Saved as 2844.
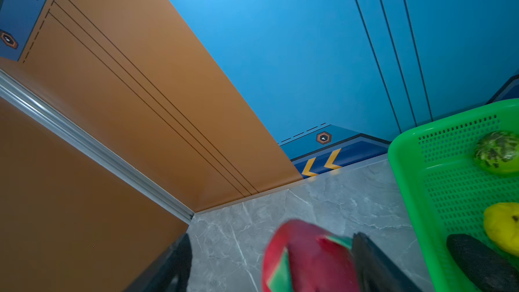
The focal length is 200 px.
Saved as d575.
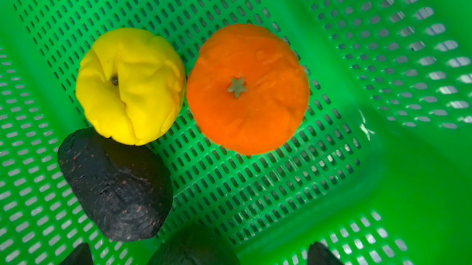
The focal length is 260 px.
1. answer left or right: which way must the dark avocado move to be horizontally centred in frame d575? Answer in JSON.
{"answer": "right"}
